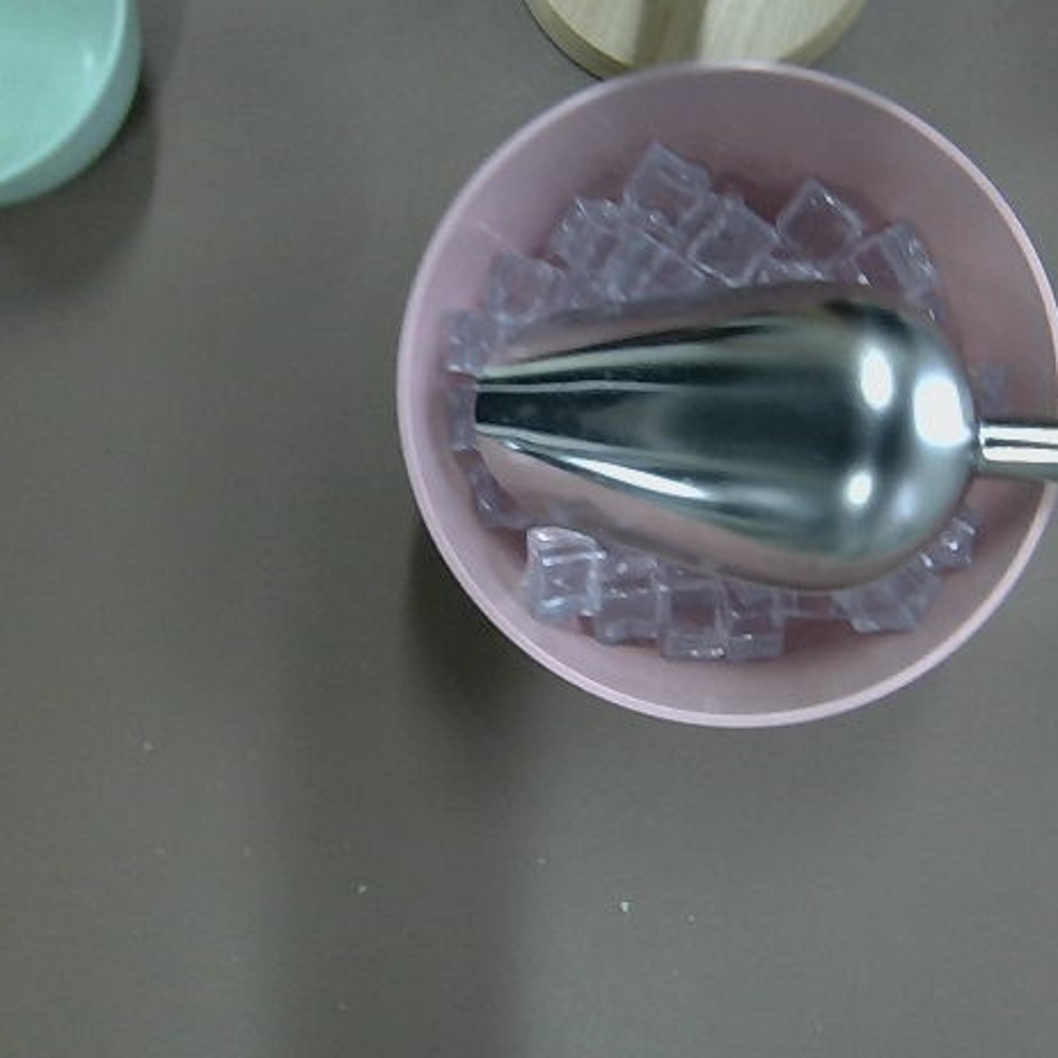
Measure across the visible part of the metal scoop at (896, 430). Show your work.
True size: about 7.5 cm
Edge pixels: (896, 305), (896, 564)
Size in the image = 564 - 305 = 259 px
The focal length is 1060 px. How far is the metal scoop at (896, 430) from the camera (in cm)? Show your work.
Distance from the camera = focal length * true size / size in the image = 1060 * 7.5 / 259 = 30.7 cm
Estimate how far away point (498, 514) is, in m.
0.348
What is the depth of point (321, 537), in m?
0.408
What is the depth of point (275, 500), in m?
0.409
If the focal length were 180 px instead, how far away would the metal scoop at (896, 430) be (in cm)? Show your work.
Distance from the camera = focal length * true size / size in the image = 180 * 7.5 / 259 = 5.2 cm
